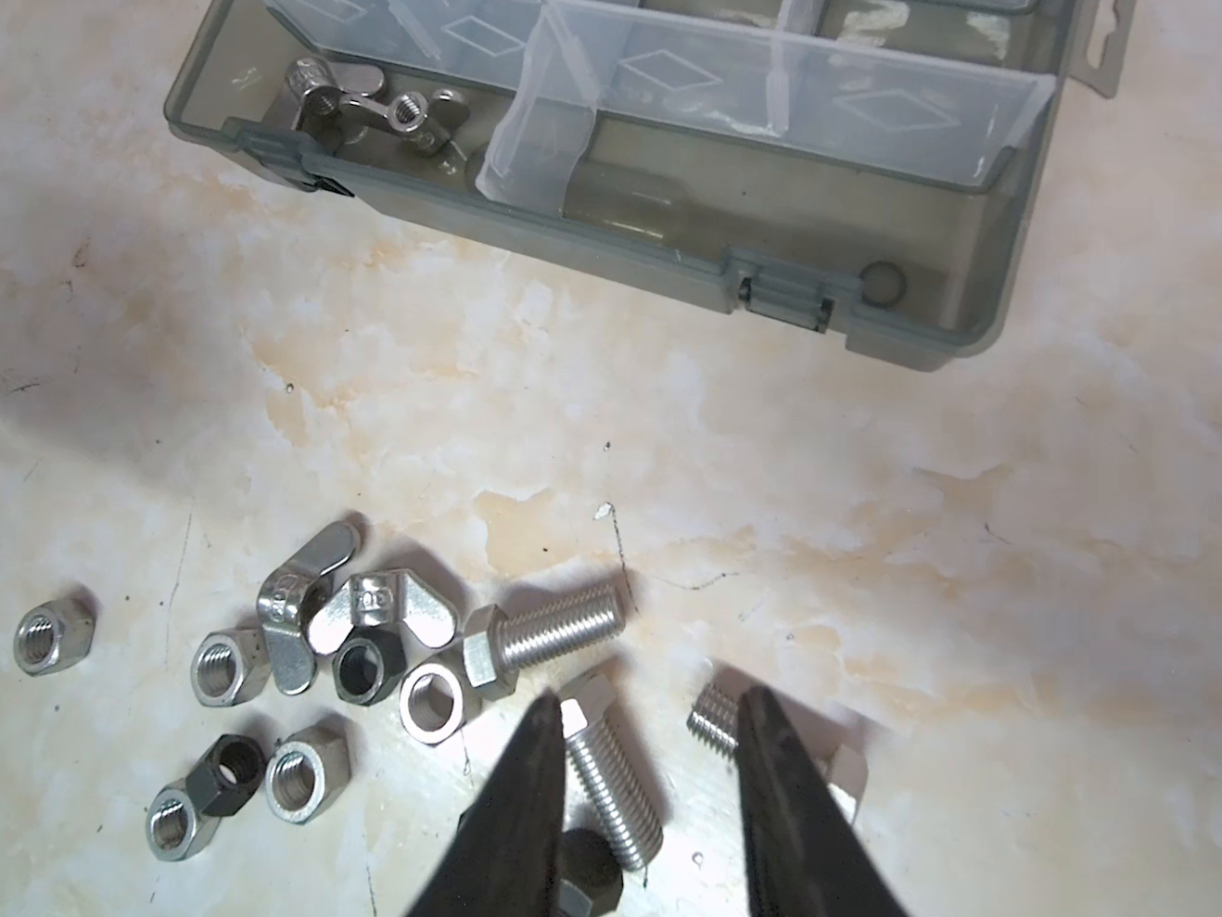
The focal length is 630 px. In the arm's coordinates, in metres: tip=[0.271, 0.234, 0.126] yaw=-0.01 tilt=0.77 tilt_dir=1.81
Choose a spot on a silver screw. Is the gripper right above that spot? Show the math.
Silver screw: at (612, 788)
Where the gripper would land: (730, 635)
Error right in the image: about -0.036 m
Error up in the image: about -0.038 m
Image right, in the arm's axes = (cos(yaw), sin(yaw)) = (cos(-0.01), sin(-0.01)) = (1.000, -0.010)
Image up, in the arm's axes = (-sin(yaw), cos(yaw)) = (0.010, 1.000)
Move = error right * image right + error up * image up = -0.036 * (1.000, -0.010) + (-0.038) * (0.010, 1.000) = (-0.036, -0.038) m
Goal = tip + move = (0.271, 0.234) + (-0.036, -0.038) = (0.235, 0.196) m
Length of the move = sqrt((-0.036)^2 + (-0.038)^2) = 0.052 m
Lined up (within 0.02 m)? 0.052 >= 0.02, so no
